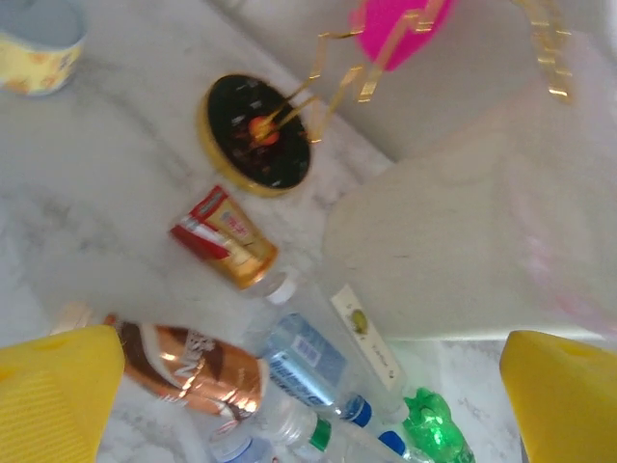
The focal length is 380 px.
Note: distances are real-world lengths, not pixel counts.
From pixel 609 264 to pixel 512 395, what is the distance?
0.232 meters

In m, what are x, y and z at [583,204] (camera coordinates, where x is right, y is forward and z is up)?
(0.191, 0.257, 0.017)

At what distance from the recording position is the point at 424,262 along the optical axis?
1.203 feet

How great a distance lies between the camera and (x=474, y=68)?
510mm

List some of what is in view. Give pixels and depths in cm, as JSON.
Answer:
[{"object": "short yellow cup", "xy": [39, 48], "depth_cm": 27.5}, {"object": "copper bottle", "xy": [188, 367], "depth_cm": 28.0}, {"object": "blue-labelled bottle", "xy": [308, 365], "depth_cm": 35.0}]

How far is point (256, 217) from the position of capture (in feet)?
1.425

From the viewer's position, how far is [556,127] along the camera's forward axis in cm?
26.7

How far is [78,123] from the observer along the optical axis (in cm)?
33.5

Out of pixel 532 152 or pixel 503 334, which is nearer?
pixel 532 152

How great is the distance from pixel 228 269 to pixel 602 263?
0.291 meters

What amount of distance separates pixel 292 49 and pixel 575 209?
0.420 metres

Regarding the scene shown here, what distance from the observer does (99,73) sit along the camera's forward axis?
1.186ft

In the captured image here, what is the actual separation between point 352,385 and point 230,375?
0.504ft

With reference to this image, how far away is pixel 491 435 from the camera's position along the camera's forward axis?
2.006 feet

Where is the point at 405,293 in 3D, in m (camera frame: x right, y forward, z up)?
(0.103, 0.398, -0.067)

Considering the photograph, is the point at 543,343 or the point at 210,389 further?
the point at 210,389

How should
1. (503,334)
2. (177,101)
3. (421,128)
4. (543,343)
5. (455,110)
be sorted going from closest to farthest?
1. (543,343)
2. (503,334)
3. (177,101)
4. (455,110)
5. (421,128)

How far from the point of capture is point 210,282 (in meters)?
0.373
